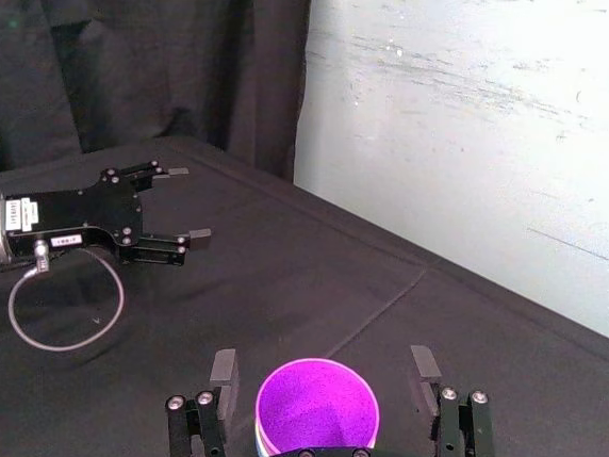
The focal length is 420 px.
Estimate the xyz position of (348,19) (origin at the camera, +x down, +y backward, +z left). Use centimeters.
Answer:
(-40.8, -81.6, -8.6)

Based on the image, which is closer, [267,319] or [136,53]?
[267,319]

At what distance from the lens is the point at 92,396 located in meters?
0.328

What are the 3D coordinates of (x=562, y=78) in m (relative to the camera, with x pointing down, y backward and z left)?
(-0.214, -0.598, -0.367)

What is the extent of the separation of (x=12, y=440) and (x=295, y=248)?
0.329 m

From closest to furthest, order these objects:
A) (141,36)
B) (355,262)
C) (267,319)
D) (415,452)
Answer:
(415,452) < (267,319) < (355,262) < (141,36)

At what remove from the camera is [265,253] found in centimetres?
51.2

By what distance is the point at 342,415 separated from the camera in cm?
26.1

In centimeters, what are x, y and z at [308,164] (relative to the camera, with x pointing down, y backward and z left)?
(-15.7, -103.3, -0.9)

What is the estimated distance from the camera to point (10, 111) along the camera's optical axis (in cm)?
64.5

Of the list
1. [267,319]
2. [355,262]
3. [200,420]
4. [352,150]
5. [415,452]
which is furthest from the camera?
[352,150]

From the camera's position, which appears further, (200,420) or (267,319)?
(267,319)

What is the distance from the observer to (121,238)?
0.323 meters

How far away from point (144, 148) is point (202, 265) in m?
0.388

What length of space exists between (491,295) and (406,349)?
14.0 centimetres

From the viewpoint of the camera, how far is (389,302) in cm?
45.0

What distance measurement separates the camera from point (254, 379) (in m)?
0.353

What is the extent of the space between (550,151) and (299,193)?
386 mm

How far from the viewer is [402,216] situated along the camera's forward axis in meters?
0.877

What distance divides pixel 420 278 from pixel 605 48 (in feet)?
1.309

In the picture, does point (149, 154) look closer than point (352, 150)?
Yes

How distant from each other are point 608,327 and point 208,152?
724mm

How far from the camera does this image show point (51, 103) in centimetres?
67.1
